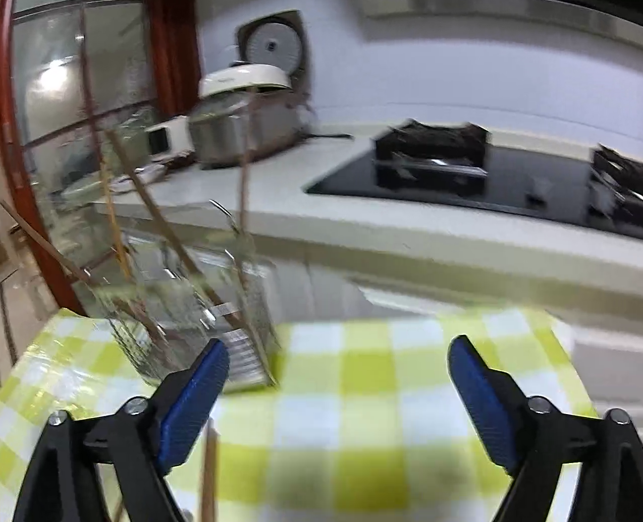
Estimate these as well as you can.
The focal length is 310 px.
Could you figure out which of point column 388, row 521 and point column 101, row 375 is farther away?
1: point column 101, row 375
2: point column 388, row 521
1
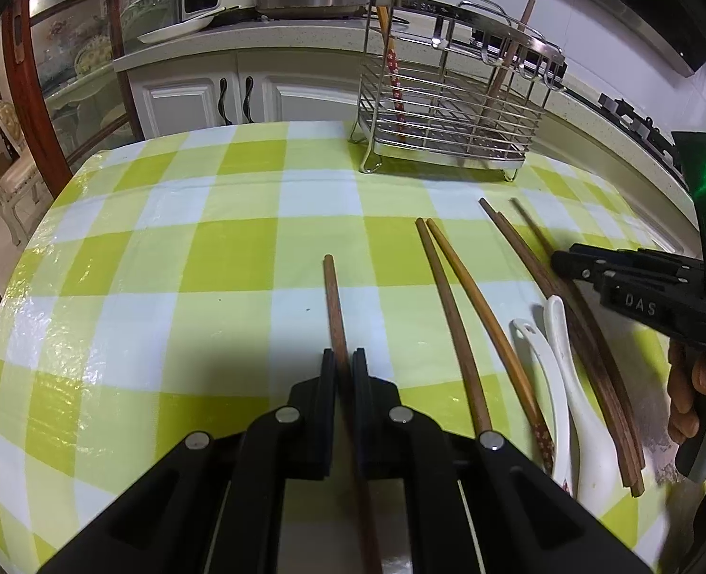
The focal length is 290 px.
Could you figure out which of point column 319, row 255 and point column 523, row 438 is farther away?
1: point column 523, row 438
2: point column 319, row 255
2
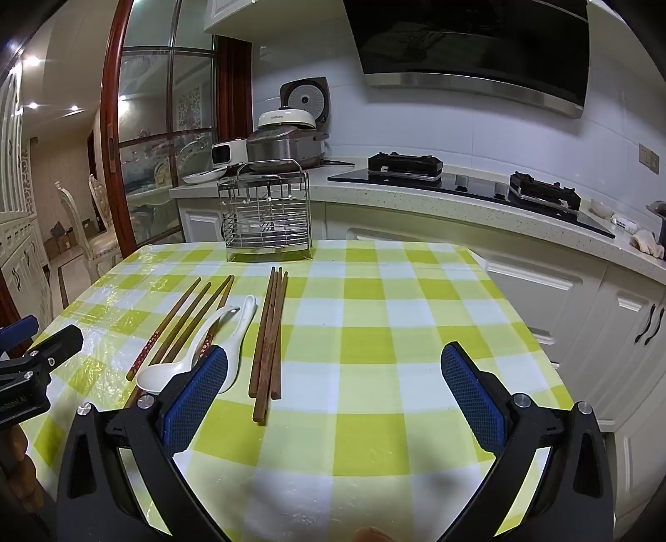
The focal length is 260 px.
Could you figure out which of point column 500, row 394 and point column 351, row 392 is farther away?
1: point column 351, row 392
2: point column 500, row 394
1
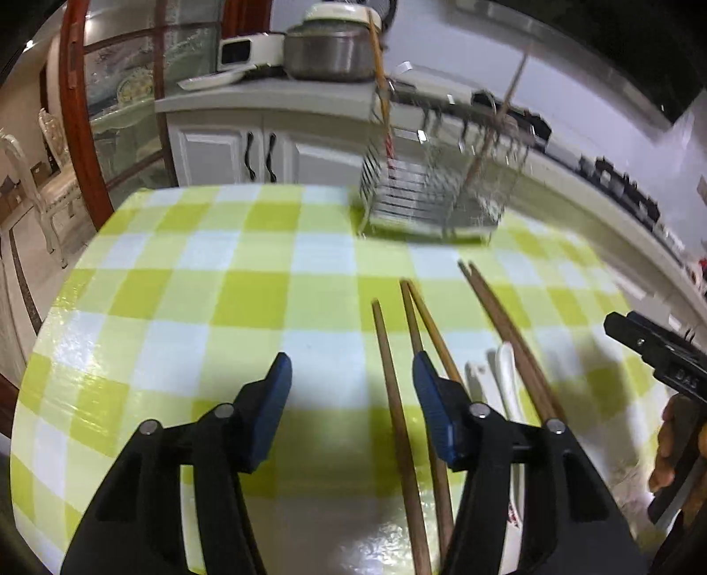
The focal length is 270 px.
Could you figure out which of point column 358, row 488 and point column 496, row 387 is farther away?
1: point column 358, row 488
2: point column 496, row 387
2
